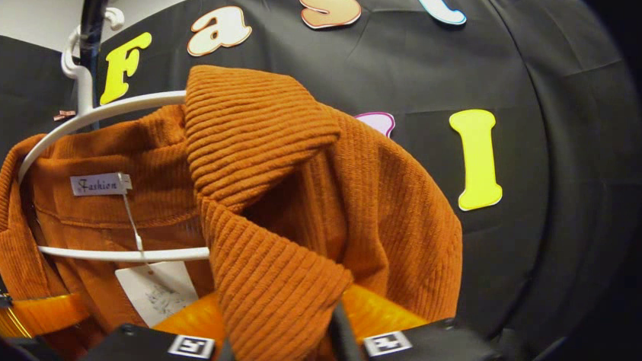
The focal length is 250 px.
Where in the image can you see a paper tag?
[154, 289]

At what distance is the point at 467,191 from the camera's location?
547 mm

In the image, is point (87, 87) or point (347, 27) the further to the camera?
point (347, 27)

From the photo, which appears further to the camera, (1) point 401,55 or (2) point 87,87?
(1) point 401,55

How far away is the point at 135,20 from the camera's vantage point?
715 millimetres

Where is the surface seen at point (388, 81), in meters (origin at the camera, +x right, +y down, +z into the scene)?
(0.185, -0.286, 0.567)

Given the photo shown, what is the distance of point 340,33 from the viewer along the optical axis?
1.886 feet

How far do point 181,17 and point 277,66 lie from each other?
522 millimetres

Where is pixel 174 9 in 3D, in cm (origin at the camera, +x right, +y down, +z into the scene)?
(-55.7, -77.9, 59.9)

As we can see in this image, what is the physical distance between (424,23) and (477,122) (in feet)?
1.25

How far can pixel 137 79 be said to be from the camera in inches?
23.46

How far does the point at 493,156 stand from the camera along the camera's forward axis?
542mm

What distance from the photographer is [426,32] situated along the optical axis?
55.8 centimetres

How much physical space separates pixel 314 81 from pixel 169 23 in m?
0.66

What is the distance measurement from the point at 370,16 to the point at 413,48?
17.5 cm

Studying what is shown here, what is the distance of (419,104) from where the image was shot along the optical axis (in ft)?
1.83

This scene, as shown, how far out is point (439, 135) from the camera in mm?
551
